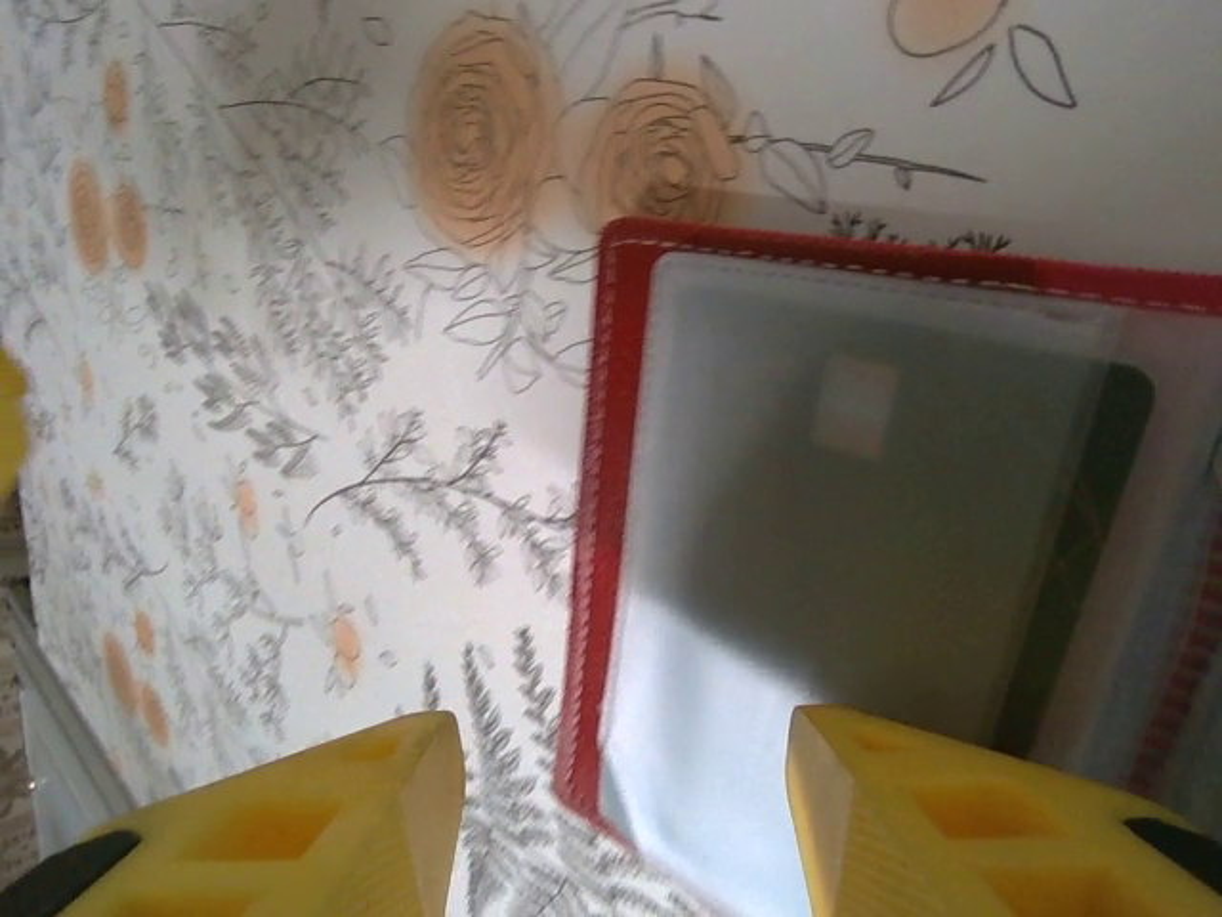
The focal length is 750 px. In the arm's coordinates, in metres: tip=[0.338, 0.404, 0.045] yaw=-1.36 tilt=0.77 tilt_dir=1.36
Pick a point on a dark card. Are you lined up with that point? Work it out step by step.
Dark card: at (896, 535)
Spot straight below the gripper: (713, 687)
Error right in the picture ≈ 0.026 m
Error up in the picture ≈ 0.027 m
Picture right, in the arm's axes = (cos(yaw), sin(yaw)) = (cos(-1.36), sin(-1.36)) = (0.209, -0.978)
Picture up, in the arm's axes = (-sin(yaw), cos(yaw)) = (0.978, 0.209)
Move = error right × picture right + error up × picture up = 0.026 × (0.209, -0.978) + 0.027 × (0.978, 0.209) = (0.032, -0.020) m
Goal = tip + move = (0.338, 0.404) + (0.032, -0.020) = (0.370, 0.384) m
Length of the move = √(0.032² + (-0.020)²) = 0.038 m
Lined up (within 0.02 m)? 0.038 ≥ 0.02, so no
